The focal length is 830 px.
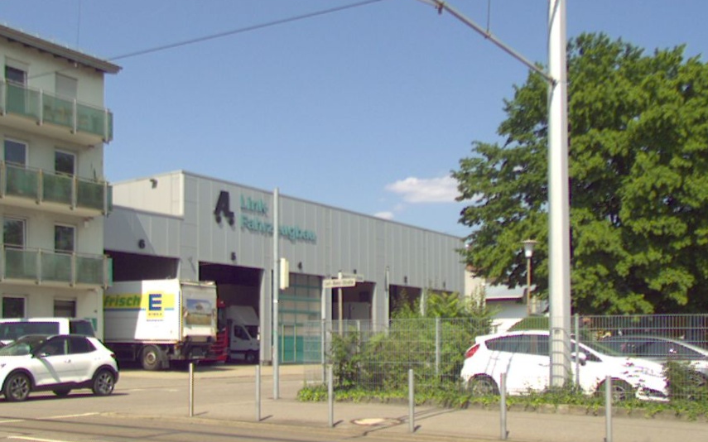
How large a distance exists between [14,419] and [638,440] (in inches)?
402

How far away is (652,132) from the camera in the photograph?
2790 centimetres

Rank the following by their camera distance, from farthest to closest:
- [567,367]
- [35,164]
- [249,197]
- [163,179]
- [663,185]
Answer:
1. [249,197]
2. [163,179]
3. [35,164]
4. [663,185]
5. [567,367]

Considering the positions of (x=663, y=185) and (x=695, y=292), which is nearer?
(x=663, y=185)

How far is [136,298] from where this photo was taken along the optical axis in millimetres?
32902

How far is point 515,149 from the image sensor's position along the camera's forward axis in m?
30.6

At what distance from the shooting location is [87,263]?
97.4 feet

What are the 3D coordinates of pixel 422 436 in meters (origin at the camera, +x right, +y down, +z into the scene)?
(0.99, 3.06, 11.94)

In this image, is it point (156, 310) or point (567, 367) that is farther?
point (156, 310)

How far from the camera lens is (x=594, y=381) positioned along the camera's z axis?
14.9 metres

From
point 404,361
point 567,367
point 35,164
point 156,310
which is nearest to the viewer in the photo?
point 567,367

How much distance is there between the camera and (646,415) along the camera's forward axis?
13.2 m

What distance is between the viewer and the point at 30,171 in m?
29.5

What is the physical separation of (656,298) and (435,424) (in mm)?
18488

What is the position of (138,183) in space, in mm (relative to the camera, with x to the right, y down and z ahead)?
(-10040, -1715, 37970)

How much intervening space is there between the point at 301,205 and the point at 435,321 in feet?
84.5

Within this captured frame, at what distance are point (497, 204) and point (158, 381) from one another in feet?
49.1

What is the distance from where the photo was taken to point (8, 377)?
17.1m

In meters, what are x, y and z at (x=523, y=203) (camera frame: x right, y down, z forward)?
(6.45, -0.59, 32.93)

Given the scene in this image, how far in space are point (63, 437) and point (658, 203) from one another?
70.7 ft

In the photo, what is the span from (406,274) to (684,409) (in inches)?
1579

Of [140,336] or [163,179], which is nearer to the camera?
[140,336]

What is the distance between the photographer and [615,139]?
28340 mm
